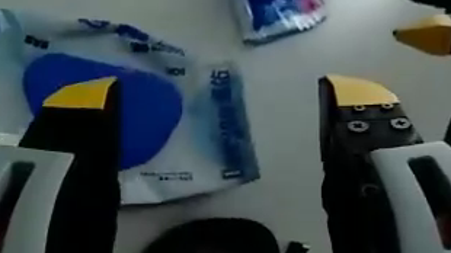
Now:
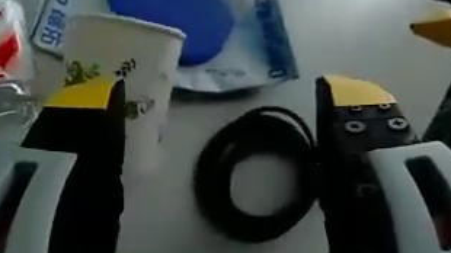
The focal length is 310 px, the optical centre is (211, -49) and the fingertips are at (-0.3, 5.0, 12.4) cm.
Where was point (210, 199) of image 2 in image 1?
out of view
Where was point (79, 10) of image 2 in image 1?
out of view
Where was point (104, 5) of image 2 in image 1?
[18, 94]
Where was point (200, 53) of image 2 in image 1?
[136, 150]
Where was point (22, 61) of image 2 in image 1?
out of view
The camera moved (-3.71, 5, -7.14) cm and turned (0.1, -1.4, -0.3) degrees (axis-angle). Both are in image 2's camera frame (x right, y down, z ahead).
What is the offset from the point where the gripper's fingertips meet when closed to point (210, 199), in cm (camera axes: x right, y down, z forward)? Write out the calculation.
Same point in image 1: out of view, so can't triangulate
Depth ≈ 16.3 cm
Right of the camera ≈ -0.1 cm
Down from the camera ≈ 17.1 cm
Offset = (right, down, depth) − fingertips = (-0.1, 17.1, 16.3) − (-0.3, 5.0, 12.4) = (0.2, 12.1, 3.9) cm
Would the fingertips close on that exact spot? no
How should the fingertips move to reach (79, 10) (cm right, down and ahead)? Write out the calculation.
Same point in image 1: out of view, so can't triangulate
Depth ≈ 21.4 cm
Right of the camera ≈ -9.9 cm
Down from the camera ≈ 4.4 cm
Offset = (right, down, depth) − fingertips = (-9.9, 4.4, 21.4) − (-0.3, 5.0, 12.4) = (-9.6, -0.6, 9.0) cm
Would the fingertips close on that exact spot? no
